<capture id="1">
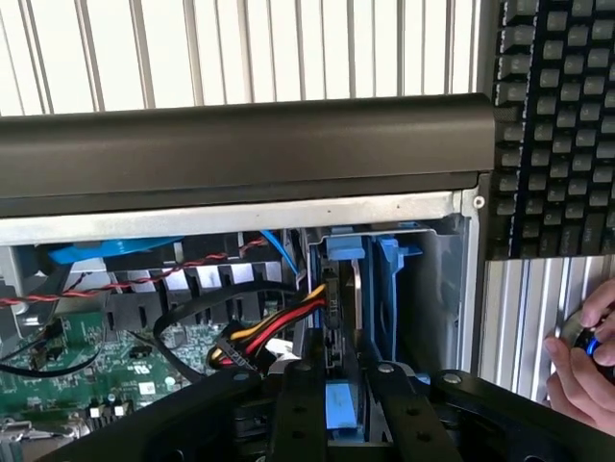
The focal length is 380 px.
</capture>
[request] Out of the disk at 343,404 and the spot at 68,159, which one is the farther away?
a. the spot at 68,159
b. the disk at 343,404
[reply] b
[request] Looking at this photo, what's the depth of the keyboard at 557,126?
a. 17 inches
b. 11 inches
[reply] b
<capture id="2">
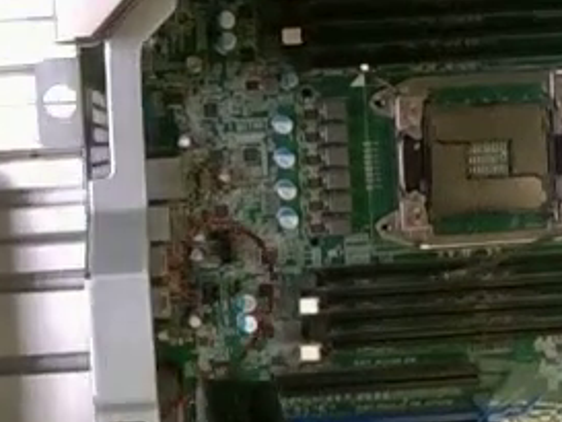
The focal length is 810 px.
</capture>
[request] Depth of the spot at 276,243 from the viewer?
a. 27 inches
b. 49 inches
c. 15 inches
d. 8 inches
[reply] c
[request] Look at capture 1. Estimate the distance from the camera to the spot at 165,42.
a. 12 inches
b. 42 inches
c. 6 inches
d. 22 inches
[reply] a
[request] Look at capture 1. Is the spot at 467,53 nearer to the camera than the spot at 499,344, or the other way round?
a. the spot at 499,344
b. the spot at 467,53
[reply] b
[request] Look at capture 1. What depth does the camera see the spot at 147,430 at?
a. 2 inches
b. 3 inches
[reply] b
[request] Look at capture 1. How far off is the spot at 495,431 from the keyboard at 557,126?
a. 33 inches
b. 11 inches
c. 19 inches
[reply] b
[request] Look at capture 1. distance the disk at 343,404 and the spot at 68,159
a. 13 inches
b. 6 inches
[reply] b
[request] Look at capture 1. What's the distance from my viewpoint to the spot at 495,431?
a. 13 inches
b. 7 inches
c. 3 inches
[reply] c
